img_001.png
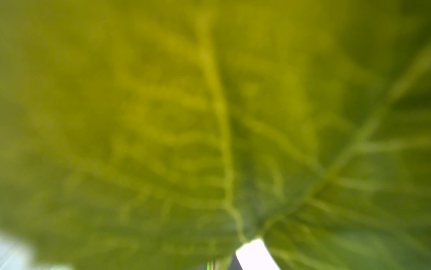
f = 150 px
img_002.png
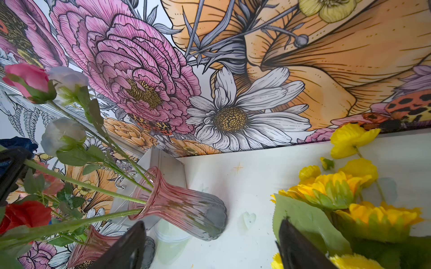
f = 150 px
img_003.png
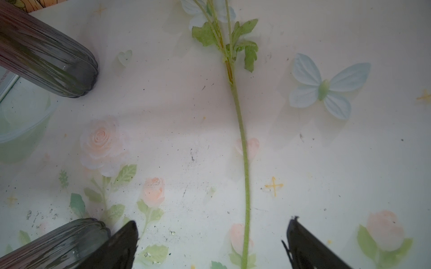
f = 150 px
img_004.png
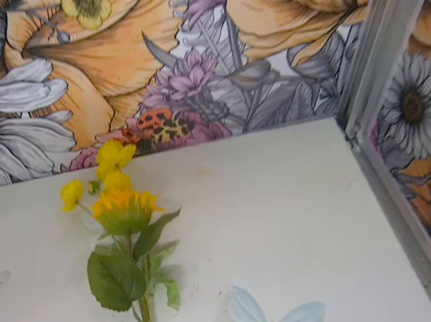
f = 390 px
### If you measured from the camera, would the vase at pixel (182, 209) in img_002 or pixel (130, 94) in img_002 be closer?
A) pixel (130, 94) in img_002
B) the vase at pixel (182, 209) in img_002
B) the vase at pixel (182, 209) in img_002

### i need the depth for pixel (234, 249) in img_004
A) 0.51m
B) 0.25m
A) 0.51m

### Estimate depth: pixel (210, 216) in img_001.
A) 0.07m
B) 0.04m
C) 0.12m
A) 0.07m

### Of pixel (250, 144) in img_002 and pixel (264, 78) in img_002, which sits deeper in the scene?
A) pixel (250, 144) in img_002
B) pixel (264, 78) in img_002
A) pixel (250, 144) in img_002

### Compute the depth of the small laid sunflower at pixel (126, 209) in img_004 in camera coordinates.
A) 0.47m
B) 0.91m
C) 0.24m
A) 0.47m

